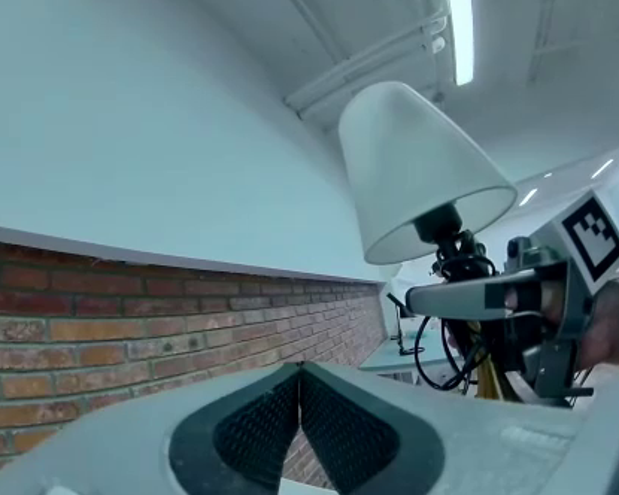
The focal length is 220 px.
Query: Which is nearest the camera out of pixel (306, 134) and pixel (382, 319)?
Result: pixel (306, 134)
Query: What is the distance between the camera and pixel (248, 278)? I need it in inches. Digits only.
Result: 35.7
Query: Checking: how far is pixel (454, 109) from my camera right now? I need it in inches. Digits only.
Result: 102.1
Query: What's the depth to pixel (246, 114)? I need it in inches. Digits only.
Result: 40.9
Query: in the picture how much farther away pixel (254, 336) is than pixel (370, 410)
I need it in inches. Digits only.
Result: 30.2
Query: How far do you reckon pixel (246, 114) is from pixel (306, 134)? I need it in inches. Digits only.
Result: 32.2
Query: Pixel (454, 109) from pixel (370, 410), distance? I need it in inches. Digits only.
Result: 149.9
